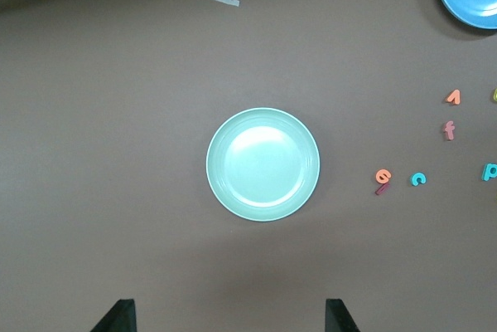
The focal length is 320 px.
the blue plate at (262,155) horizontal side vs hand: right
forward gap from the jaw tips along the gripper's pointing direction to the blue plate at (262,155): 42 cm
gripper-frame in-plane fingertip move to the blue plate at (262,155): right: 3 cm and up: 8 cm
